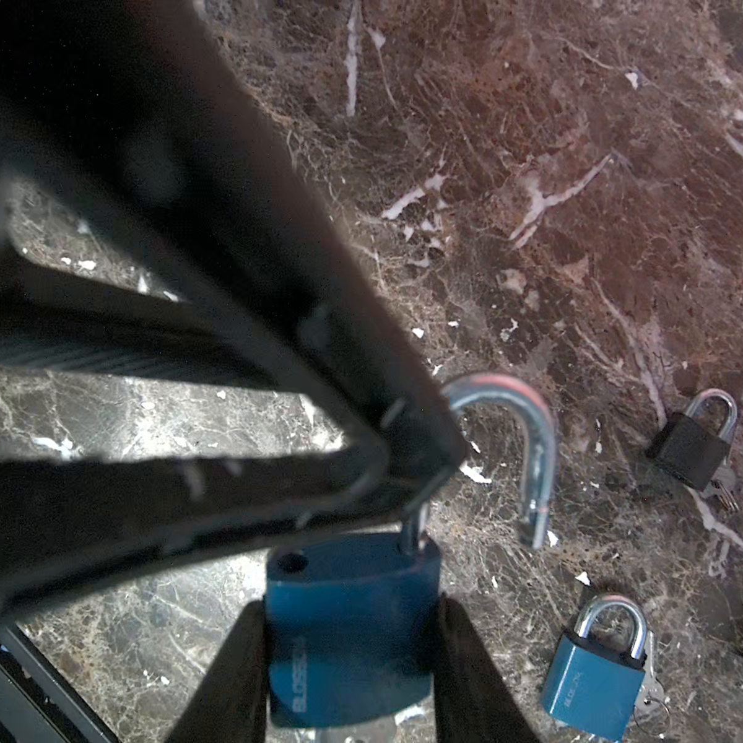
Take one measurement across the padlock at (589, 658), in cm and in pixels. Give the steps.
True span ≈ 4.6 cm
Endpoints: (558, 648), (644, 678)
Span in pixels = √((644 − 558)² + (678 − 648)²) = 91 px
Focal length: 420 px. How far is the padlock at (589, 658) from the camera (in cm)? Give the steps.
Distance from the camera = focal length × true span ÷ span in pixels = 420 × 4.6 ÷ 91 = 21.2 cm
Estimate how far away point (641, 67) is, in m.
0.230
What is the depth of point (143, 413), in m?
0.234
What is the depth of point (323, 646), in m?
0.079
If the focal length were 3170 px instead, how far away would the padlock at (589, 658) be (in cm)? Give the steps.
Distance from the camera = focal length × true span ÷ span in pixels = 3170 × 4.6 ÷ 91 = 160.2 cm
